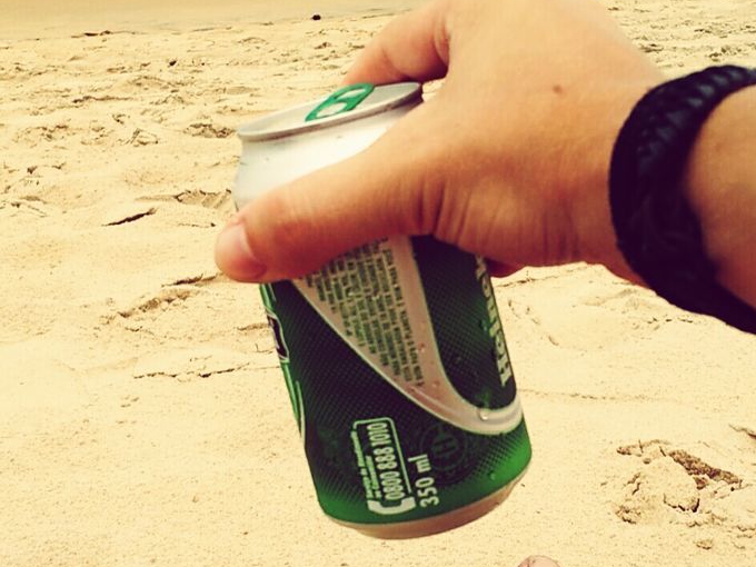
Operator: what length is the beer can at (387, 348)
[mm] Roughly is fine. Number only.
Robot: 125
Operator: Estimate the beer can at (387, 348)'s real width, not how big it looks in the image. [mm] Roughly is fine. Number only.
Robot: 63
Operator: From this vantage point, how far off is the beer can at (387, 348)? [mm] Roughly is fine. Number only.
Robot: 455
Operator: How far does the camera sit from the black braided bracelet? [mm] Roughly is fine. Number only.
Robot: 406
